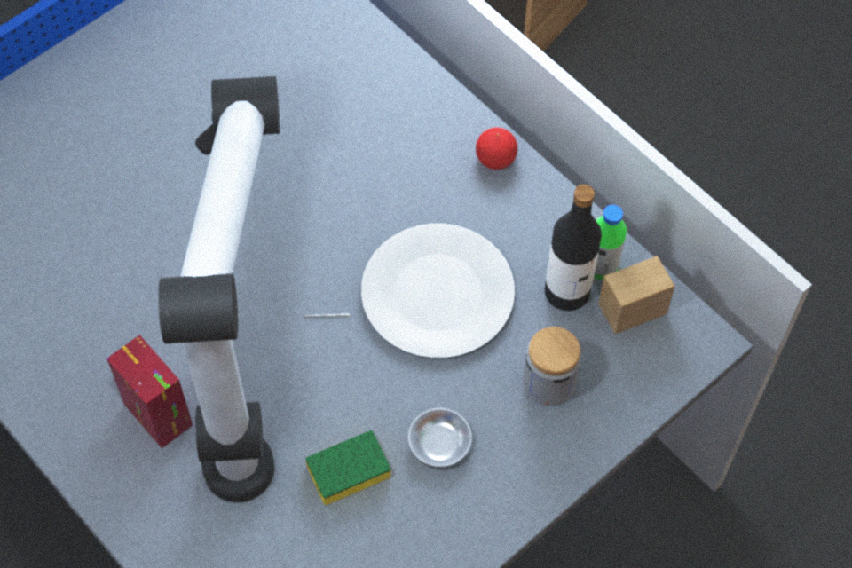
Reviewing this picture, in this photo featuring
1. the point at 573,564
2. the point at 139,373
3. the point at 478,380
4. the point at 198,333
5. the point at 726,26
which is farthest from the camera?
the point at 726,26

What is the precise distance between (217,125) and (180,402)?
17.43 inches

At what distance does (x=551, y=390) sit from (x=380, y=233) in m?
0.425

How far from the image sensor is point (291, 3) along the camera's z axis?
2.897 m

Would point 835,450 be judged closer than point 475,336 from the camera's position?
No

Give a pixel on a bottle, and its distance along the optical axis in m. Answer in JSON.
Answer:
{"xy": [573, 254], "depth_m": 2.424}

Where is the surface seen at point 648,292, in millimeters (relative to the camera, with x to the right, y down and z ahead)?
(353, 13, 2493)

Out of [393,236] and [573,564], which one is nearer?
[393,236]

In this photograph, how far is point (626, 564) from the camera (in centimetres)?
314.7

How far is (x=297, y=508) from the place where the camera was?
241.2 centimetres

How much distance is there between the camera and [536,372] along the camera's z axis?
2.417 m

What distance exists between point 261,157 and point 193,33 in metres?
0.305

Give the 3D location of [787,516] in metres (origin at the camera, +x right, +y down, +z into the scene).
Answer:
(0.738, 0.475, 3.199)

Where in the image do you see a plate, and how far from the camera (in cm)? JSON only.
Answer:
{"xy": [437, 290], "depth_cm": 259.7}

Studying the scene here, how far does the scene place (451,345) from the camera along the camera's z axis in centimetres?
253.8

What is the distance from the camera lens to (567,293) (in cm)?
253.3

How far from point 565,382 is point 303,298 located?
46.6 centimetres

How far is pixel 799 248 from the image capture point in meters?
3.512

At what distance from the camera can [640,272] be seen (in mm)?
2510
